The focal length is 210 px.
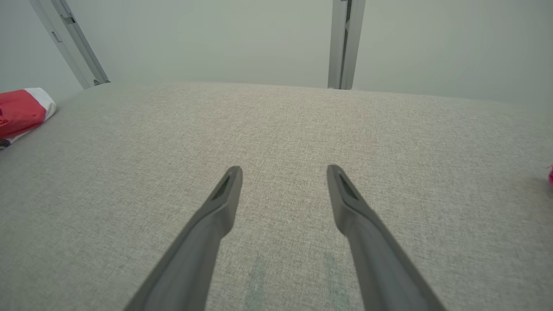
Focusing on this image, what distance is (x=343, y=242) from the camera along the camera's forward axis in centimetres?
15.3

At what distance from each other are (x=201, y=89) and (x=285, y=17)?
34.5 centimetres

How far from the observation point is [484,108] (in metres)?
0.282

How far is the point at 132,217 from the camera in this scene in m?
0.186

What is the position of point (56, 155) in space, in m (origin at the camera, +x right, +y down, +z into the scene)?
(-0.290, 0.002, 0.271)

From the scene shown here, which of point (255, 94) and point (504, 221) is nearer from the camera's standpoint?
point (504, 221)

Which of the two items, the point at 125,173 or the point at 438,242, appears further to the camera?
the point at 125,173

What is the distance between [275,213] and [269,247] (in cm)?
2.9

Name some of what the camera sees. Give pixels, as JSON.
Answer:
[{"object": "garment", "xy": [22, 110]}]

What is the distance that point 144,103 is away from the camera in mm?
368

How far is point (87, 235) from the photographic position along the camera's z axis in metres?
0.178

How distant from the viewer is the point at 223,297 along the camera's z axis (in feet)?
0.445

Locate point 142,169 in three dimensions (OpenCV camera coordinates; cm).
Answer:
(-14.5, 1.7, 23.0)

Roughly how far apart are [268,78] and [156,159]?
0.540 m

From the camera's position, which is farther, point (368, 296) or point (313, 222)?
point (313, 222)

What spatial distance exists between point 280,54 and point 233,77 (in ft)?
0.627

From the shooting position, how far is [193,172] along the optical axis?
219 millimetres

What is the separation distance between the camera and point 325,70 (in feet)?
2.069
